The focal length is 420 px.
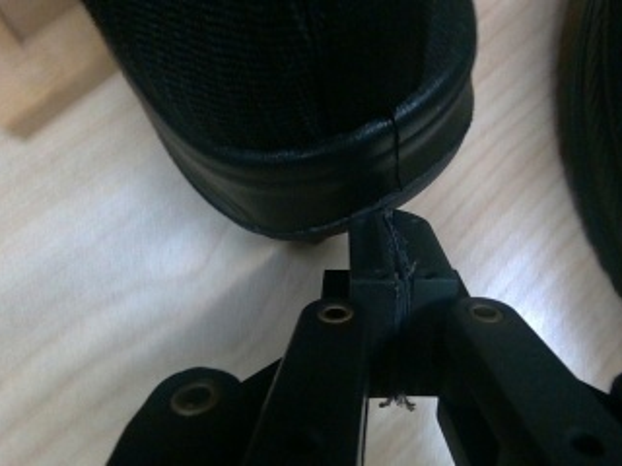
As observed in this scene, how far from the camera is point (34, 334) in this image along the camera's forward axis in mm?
136

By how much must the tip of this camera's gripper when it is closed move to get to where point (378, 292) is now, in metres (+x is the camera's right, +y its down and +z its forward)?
(-0.006, 0.004, -0.033)

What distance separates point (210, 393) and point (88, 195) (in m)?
0.105

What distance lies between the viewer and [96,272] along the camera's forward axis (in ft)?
0.452

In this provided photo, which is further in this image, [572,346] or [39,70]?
[39,70]

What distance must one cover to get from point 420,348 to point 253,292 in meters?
0.064

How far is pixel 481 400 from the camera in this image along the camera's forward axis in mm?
60

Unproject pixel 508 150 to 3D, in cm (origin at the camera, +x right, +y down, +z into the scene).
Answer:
(6.4, -2.7, 13.2)

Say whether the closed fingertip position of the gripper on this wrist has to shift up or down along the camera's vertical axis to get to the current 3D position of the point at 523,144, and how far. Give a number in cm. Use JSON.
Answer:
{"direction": "up", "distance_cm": 3.6}

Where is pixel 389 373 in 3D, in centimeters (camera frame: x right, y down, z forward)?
(1.6, 2.8, 8.3)

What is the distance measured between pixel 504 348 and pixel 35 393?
0.443 feet

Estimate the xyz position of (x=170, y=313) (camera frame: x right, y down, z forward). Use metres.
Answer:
(-0.043, 0.025, 0.133)

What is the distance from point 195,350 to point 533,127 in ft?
0.421

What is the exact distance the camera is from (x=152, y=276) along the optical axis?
13.6cm

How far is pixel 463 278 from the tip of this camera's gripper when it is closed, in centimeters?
3.2

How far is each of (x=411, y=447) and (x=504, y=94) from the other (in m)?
0.115

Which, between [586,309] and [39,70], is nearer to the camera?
[586,309]

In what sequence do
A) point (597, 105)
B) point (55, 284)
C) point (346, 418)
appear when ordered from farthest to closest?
1. point (55, 284)
2. point (597, 105)
3. point (346, 418)

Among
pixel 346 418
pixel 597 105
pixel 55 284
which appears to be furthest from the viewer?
pixel 55 284

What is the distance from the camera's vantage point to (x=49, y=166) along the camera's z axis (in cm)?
14.6

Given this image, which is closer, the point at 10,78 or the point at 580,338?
the point at 580,338

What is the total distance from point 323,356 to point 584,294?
99mm

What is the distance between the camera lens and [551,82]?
134mm

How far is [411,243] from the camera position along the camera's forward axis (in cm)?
9.0

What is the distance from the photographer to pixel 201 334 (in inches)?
5.15

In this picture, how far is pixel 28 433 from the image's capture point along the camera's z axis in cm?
13.1

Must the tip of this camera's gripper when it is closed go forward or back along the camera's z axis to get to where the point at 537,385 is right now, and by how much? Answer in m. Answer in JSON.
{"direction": "back", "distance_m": 0.058}
